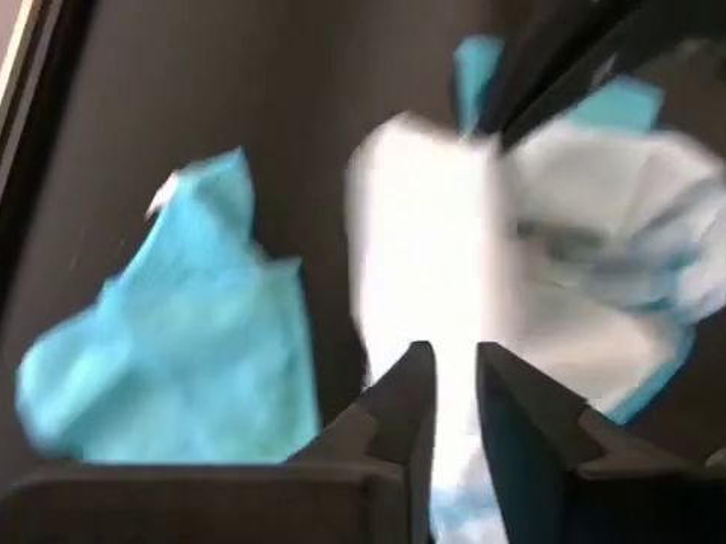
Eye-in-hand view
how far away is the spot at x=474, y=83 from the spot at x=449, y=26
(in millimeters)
about 63 mm
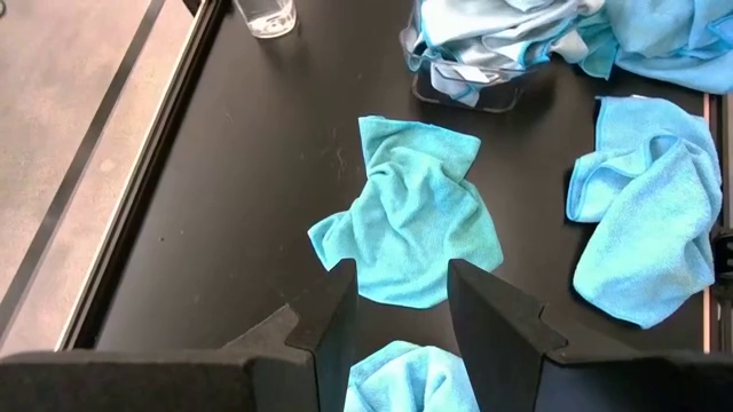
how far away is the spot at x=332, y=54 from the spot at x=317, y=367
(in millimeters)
about 565 mm
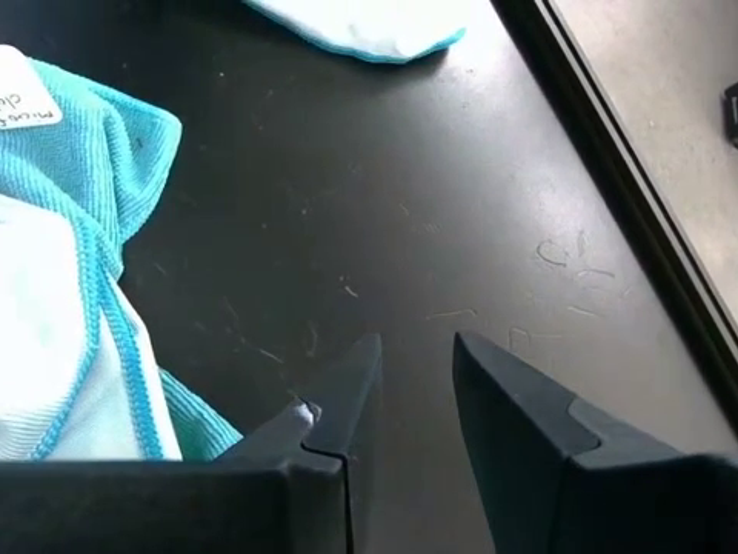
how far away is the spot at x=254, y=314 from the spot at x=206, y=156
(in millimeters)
about 81 mm
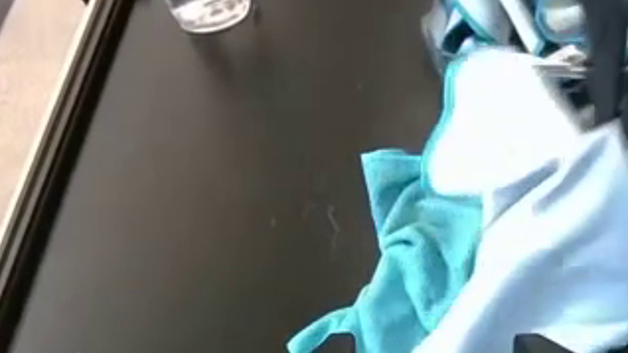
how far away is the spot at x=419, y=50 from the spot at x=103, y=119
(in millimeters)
about 305 mm
